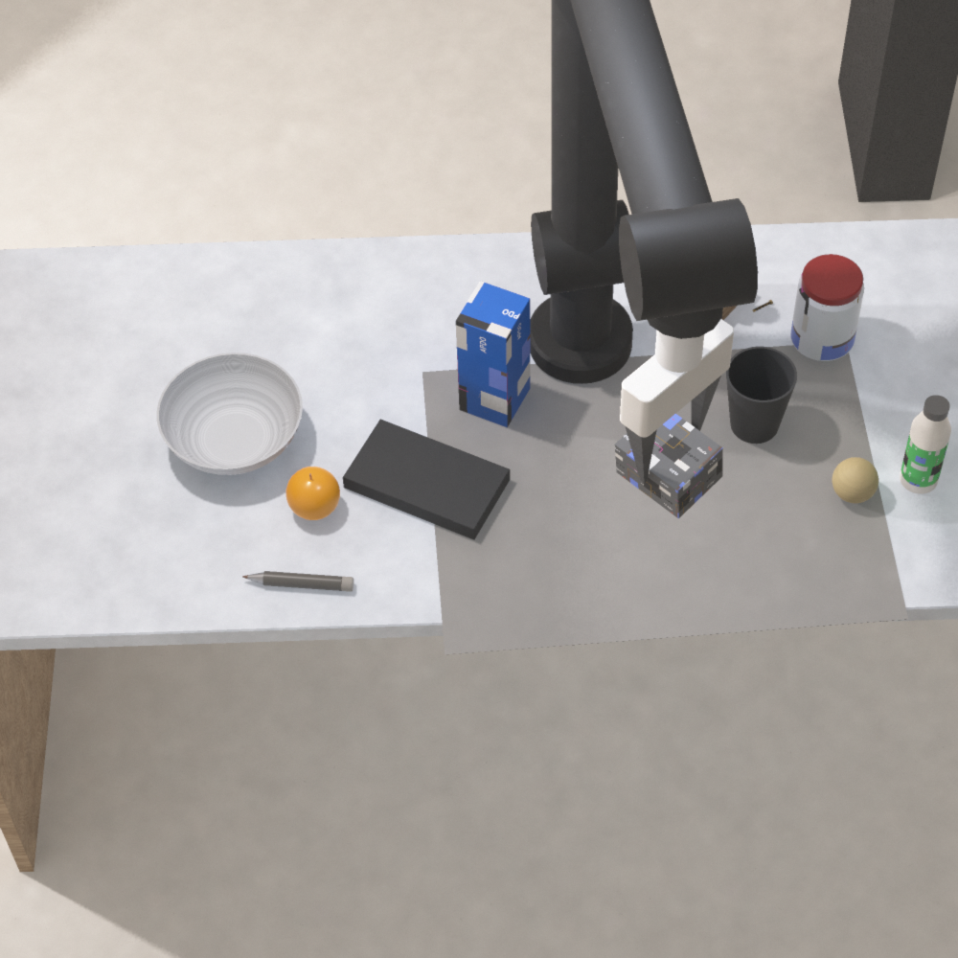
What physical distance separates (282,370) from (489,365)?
0.271 m

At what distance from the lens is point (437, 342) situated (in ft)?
9.436

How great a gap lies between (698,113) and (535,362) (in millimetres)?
1264

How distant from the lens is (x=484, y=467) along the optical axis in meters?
2.728

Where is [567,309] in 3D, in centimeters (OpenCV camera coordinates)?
(11.1, -21.2, 275.8)

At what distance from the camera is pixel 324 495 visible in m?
2.674

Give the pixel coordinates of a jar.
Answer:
(827, 307)

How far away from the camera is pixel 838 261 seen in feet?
9.115

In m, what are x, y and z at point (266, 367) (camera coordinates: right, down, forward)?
(-0.270, -0.142, 2.793)

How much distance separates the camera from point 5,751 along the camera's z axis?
296.6 cm

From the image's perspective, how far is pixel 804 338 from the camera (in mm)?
2820

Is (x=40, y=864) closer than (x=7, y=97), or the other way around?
(x=40, y=864)

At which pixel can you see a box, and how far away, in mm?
(493,353), 2681 mm

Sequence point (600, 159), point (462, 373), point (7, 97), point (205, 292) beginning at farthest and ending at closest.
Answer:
1. point (7, 97)
2. point (205, 292)
3. point (462, 373)
4. point (600, 159)

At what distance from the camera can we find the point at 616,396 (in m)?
2.819

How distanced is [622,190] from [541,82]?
0.985ft

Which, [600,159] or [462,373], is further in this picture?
[462,373]

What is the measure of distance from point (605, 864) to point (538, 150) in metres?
1.390

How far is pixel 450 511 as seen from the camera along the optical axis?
269.1 cm
